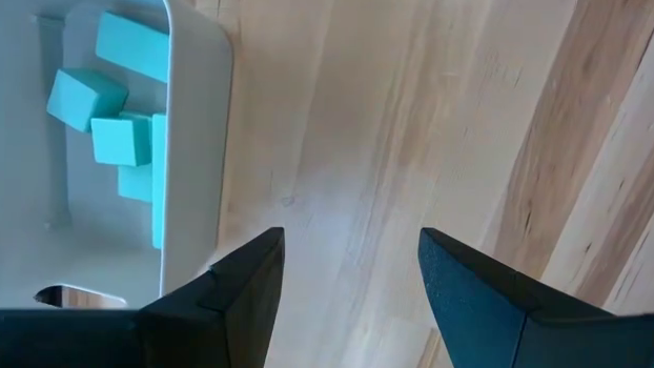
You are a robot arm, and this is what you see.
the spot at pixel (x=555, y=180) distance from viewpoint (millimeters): 205
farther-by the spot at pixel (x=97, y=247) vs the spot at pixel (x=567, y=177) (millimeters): 53
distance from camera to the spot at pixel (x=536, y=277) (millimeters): 222
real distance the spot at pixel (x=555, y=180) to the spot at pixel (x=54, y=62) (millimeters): 335
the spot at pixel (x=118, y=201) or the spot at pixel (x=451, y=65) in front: spot at pixel (x=451, y=65)
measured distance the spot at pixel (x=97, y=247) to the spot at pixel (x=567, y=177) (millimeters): 329
